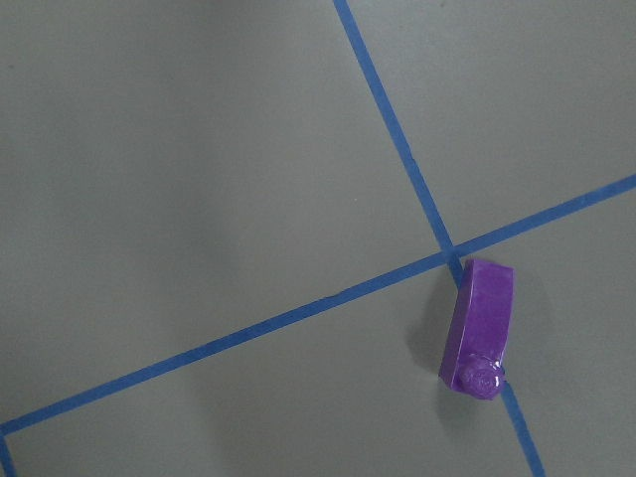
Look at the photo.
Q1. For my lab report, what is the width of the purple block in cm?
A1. 4.2 cm

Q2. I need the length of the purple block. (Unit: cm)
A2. 9.4 cm

